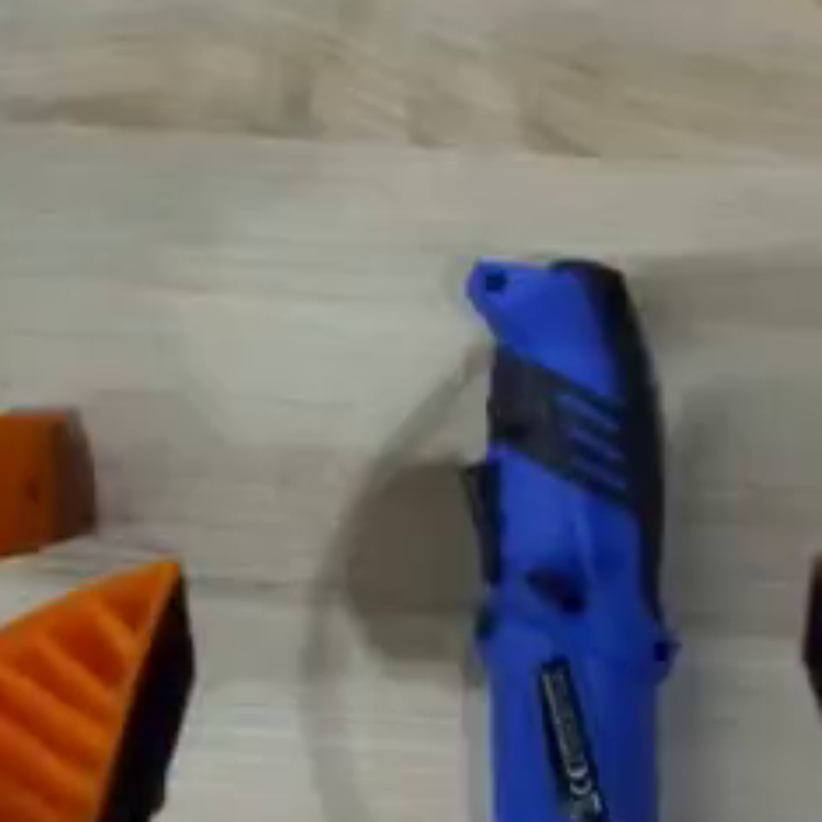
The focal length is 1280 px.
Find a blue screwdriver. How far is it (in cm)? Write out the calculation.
Position in the image: (564, 484)
Endpoints: (488, 665), (673, 654)
Size in pixels = √((673 − 488)² + (665 − 654)²) = 185 px
True size ≈ 5.2 cm
Depth = focal length × true size ÷ size in pixels = 1280 × 5.2 ÷ 185 = 36.0 cm
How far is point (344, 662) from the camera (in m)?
0.385
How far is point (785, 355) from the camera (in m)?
0.371
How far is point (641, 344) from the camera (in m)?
0.349
